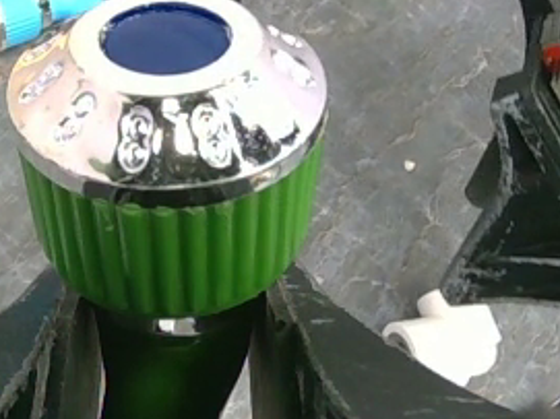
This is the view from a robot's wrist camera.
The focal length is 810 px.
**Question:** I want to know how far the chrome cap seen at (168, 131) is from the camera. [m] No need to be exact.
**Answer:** 0.08

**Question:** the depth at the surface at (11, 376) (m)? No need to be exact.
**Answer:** 0.08

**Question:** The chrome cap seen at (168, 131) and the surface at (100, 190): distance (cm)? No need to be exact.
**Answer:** 1

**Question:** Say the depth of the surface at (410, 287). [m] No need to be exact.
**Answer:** 0.45

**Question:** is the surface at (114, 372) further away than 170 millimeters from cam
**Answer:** No

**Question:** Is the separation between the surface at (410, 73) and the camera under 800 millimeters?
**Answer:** Yes

